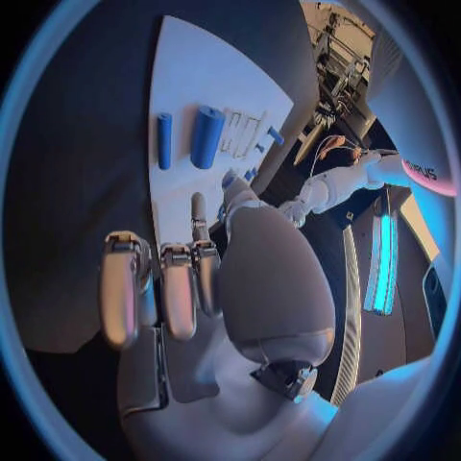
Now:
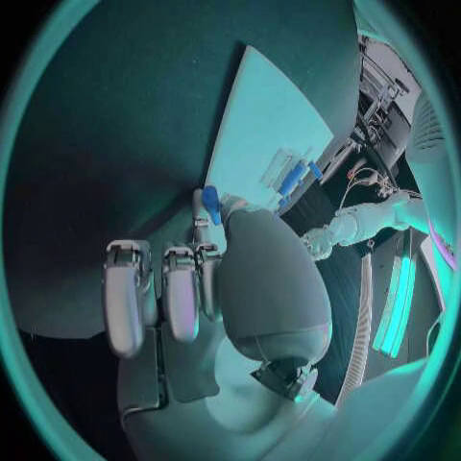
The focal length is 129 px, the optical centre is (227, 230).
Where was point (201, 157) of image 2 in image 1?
[138, 124]
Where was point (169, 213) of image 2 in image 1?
[118, 187]
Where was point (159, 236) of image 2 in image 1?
[114, 216]
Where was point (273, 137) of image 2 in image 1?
[214, 99]
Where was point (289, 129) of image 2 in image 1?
[232, 90]
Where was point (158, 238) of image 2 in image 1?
[113, 218]
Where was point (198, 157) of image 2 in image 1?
[135, 125]
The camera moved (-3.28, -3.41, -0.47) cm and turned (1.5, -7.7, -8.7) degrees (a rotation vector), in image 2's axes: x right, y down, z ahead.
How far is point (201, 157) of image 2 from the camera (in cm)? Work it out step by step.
Same point in image 1: (138, 124)
Lens distortion: too large to triangulate
Depth: about 9.8 cm
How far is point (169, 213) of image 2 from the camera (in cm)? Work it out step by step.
Same point in image 1: (118, 187)
Lens distortion: too large to triangulate
Depth: about 12.1 cm
